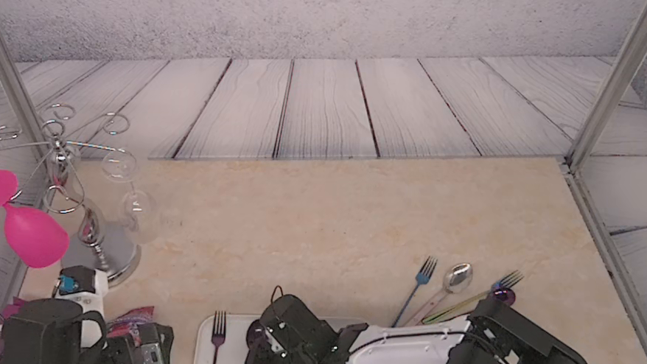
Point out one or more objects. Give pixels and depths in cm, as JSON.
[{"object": "purple metal fork", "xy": [218, 320], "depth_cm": 97.4}, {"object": "blue handled fork", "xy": [424, 274], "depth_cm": 104.7}, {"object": "pink handled silver spoon", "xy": [457, 278], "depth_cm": 101.7}, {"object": "purple Fox's candy bag", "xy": [123, 323], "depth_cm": 95.9}, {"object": "chrome glass holder stand", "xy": [96, 205], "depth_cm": 99.5}, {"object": "clear wine glass", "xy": [144, 219], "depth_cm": 95.5}]
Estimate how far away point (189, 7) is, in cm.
100.2
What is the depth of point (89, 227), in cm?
99.6
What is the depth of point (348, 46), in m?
1.063
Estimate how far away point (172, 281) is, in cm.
104.7
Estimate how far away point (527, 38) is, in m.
1.049
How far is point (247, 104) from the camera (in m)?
1.157
